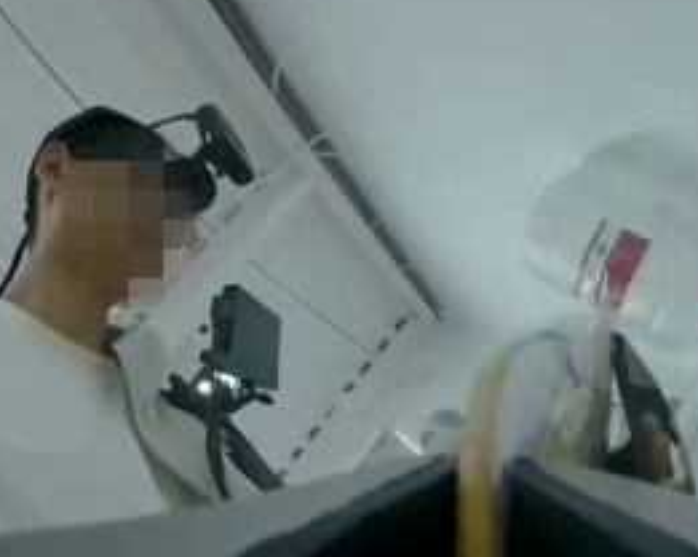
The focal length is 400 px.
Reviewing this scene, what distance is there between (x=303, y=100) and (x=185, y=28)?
0.58 metres

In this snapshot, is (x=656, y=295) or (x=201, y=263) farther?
(x=201, y=263)

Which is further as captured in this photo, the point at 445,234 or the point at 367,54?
the point at 445,234

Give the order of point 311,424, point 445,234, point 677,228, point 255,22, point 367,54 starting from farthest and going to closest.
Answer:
1. point 311,424
2. point 445,234
3. point 255,22
4. point 367,54
5. point 677,228

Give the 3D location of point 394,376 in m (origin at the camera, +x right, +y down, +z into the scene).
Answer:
(0.364, 0.835, 3.411)

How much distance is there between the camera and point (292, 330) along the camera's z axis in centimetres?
272.3

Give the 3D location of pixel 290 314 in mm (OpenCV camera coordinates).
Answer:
(-372, 226, 2626)

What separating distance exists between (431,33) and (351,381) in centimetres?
296.6

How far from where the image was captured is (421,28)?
2.669 ft

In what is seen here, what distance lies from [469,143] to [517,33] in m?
0.45

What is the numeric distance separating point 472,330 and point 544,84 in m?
2.72

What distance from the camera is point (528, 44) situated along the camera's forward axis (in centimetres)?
61.1

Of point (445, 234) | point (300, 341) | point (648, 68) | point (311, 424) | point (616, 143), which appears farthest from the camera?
point (311, 424)

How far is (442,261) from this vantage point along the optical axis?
2.24 meters

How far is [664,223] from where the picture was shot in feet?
1.82

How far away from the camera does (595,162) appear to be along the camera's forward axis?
693mm

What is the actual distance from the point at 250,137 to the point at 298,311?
1189 millimetres

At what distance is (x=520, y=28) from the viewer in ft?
1.95

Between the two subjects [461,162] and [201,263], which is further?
[201,263]

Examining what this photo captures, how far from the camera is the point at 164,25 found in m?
1.42

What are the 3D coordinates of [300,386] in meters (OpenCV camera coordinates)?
(-0.375, 0.803, 3.076)

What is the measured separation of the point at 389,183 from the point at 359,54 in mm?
786

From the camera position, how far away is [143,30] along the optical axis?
1.39 meters
